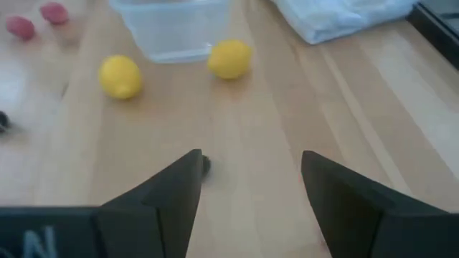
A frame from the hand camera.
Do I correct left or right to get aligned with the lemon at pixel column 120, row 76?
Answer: left
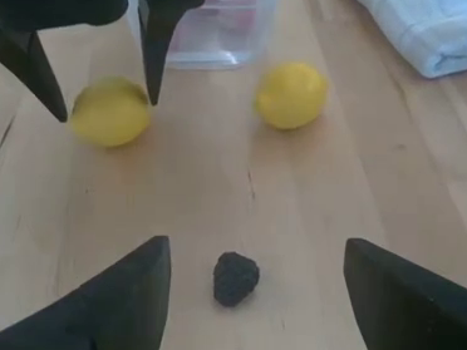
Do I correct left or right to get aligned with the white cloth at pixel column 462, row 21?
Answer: right
